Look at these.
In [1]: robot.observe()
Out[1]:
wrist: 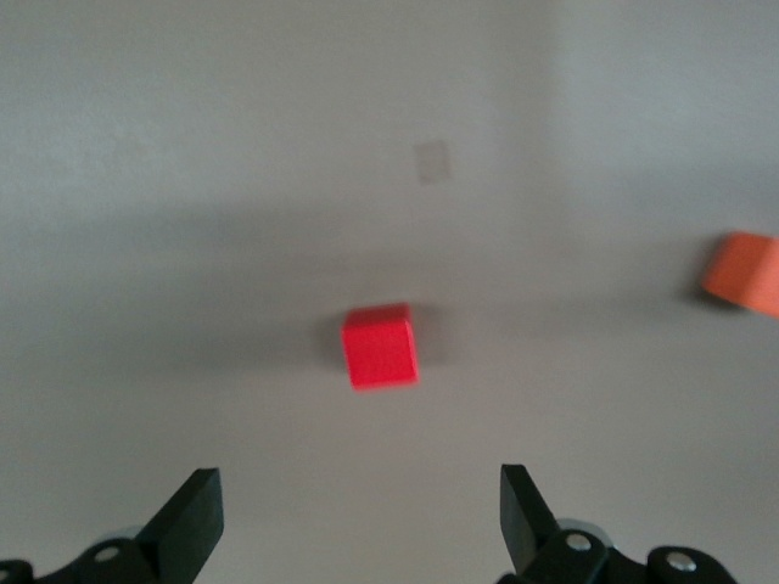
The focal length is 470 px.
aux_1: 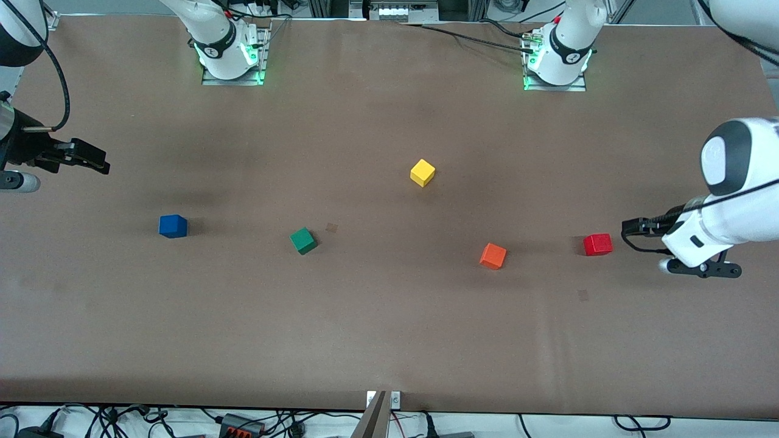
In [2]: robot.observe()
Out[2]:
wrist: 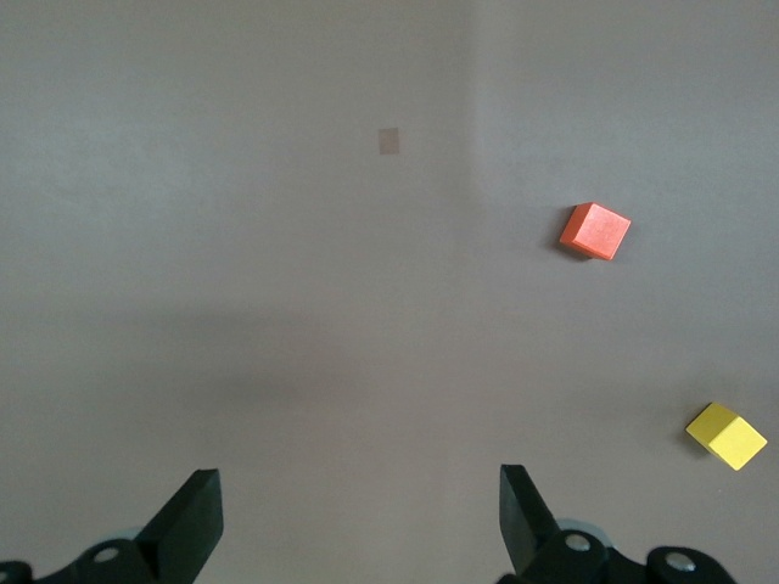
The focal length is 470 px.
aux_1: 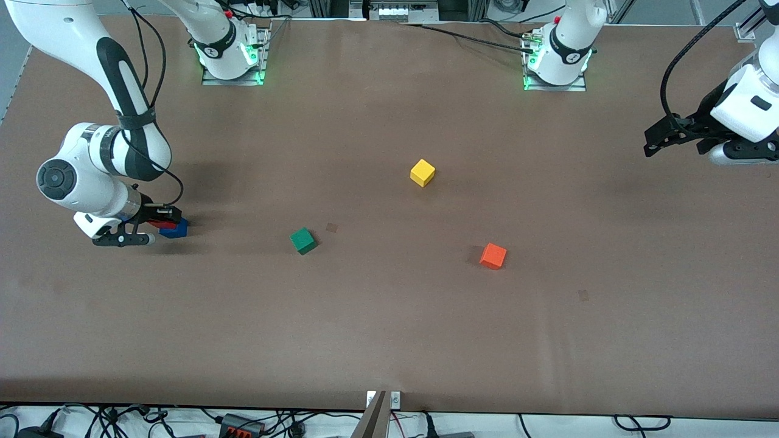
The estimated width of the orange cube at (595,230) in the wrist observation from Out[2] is six centimetres.
